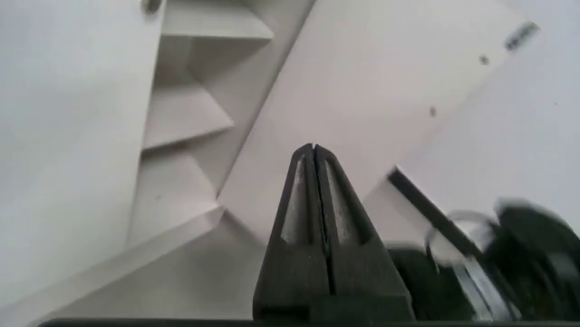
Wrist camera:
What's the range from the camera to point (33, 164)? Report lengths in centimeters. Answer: Approximately 19 cm
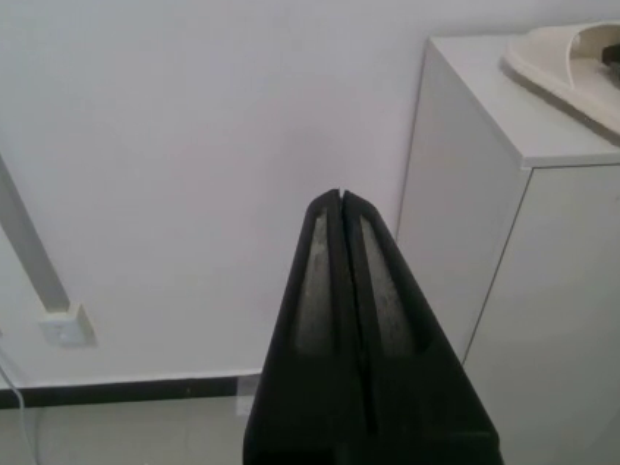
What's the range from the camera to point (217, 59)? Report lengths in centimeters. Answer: Approximately 50 cm
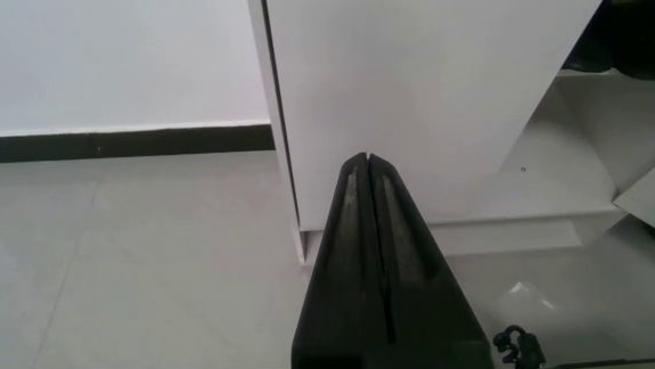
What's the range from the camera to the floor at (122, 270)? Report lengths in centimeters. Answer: Approximately 55 cm
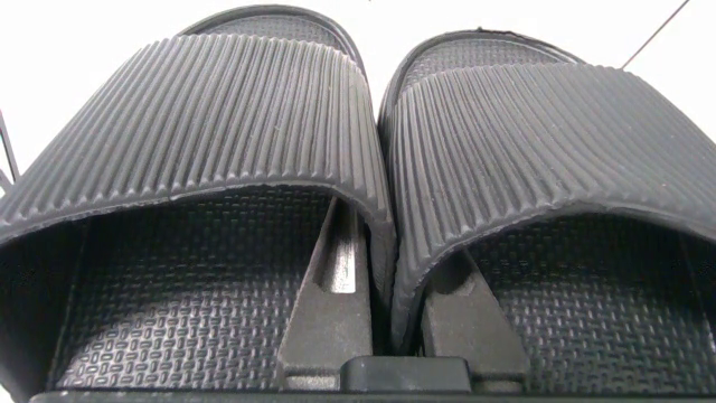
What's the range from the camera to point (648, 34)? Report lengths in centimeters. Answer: Approximately 34 cm
